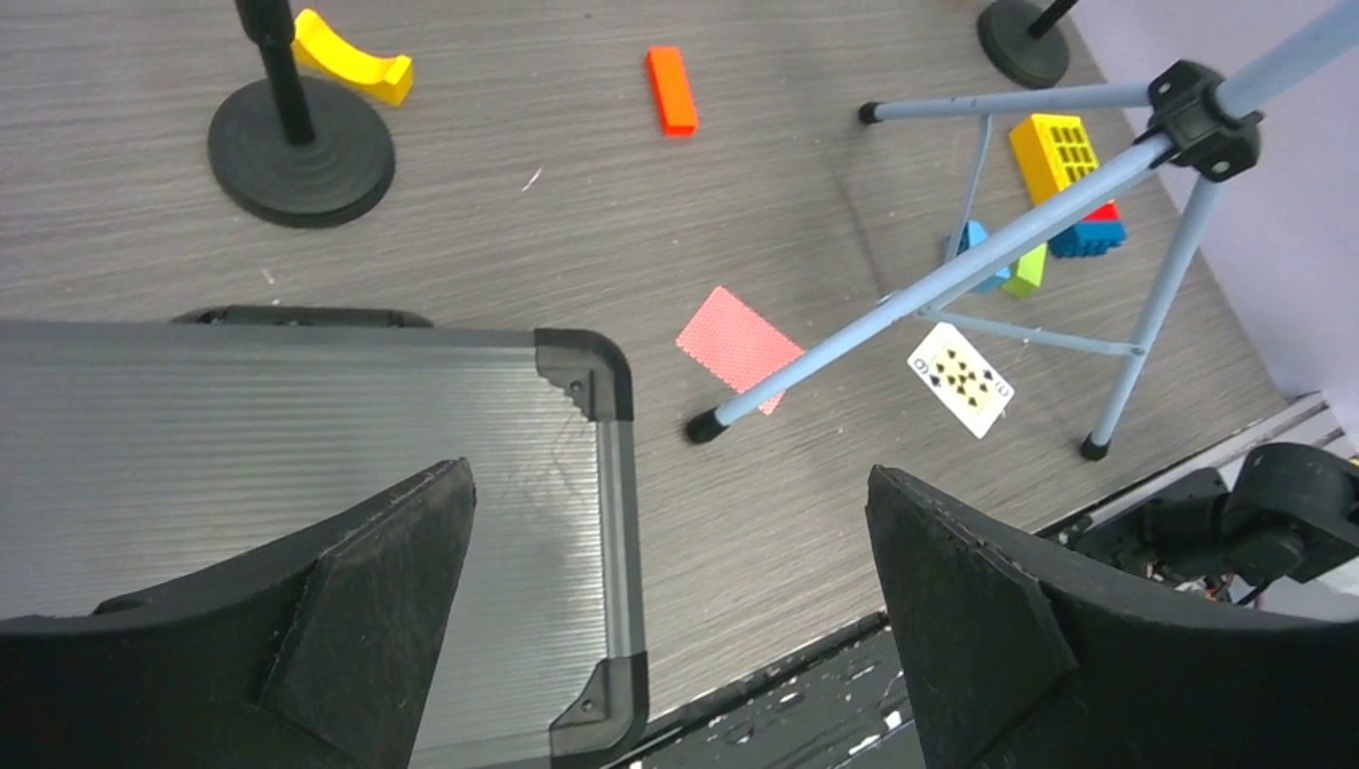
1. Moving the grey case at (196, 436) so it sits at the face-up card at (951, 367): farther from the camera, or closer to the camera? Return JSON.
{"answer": "farther"}
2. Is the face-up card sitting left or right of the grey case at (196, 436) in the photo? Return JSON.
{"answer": "right"}
